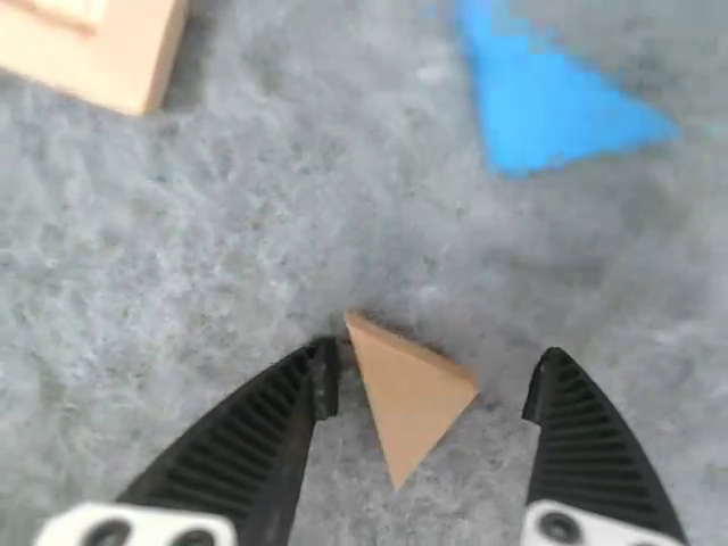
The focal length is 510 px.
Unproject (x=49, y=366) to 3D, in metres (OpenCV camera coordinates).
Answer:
(-0.072, 0.020, 0.112)

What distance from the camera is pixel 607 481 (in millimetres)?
84

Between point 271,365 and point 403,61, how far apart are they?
68 mm

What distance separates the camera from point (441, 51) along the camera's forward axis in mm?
98

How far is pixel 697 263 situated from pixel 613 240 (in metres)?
0.023

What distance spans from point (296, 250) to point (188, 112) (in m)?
0.034

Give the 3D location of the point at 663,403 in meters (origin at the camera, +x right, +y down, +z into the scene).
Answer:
(0.075, 0.034, 0.135)

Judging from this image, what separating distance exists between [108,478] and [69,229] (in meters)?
0.061

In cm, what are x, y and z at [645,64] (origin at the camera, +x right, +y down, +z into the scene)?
(5.4, -4.2, 10.3)

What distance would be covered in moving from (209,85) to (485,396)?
0.306ft

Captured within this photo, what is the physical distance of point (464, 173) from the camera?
107 mm

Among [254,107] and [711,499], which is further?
[711,499]

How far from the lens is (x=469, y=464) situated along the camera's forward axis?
0.136m

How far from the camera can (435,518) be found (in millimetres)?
141

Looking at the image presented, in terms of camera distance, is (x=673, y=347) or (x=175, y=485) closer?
(x=175, y=485)

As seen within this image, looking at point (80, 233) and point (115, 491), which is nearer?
point (80, 233)

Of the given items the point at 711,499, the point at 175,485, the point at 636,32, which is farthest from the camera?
the point at 711,499

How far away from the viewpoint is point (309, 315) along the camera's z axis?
11.5 cm

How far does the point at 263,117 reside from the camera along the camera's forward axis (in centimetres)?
9.9

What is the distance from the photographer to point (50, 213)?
0.101 m

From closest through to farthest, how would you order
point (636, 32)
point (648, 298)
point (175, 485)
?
point (175, 485)
point (636, 32)
point (648, 298)

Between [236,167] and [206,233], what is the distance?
1.5 centimetres

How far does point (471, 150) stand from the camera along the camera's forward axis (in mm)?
106
